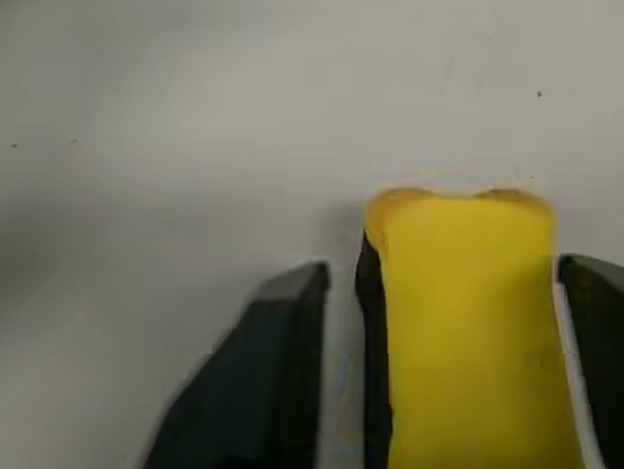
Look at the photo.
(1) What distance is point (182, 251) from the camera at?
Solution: ~126 mm
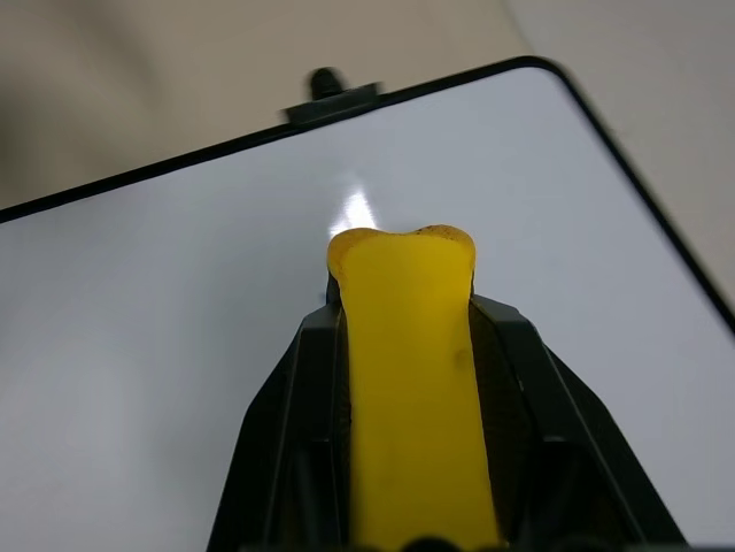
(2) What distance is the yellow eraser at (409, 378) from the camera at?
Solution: ~85 mm
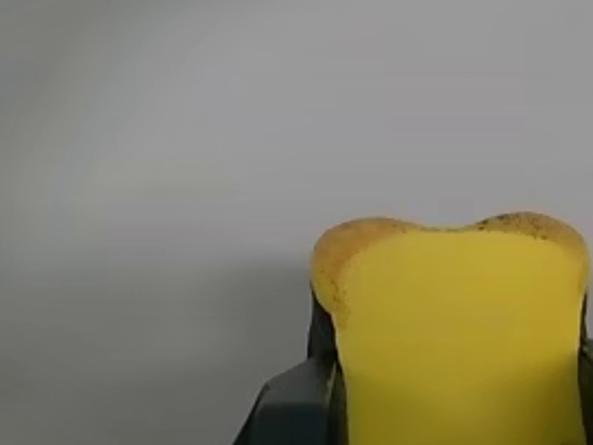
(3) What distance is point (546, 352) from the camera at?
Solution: ~90 mm
